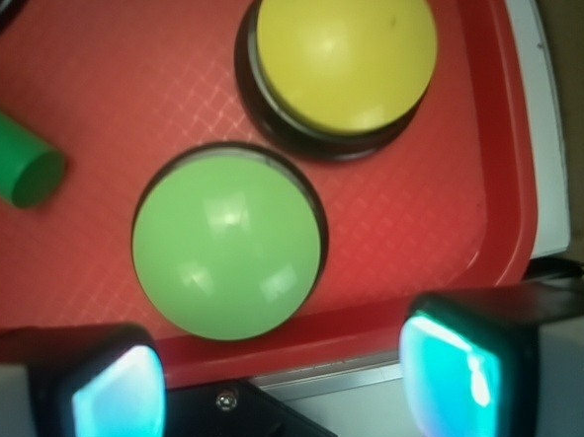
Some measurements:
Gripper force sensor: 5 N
> In terms of depth, which comes first from the camera: point <455, 127> or point <184, 310>? Return JSON.
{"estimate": "point <184, 310>"}
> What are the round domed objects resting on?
A red tray.
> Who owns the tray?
The photo can't tell me that.
> Which has the lower depth value, the green button near <227, 252> or point <86, 247>? Return JSON.
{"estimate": "green button near <227, 252>"}
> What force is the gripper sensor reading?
5 N.
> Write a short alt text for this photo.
Two round domed buttons, one green and one yellow, lie on a red tray beneath a gripper.
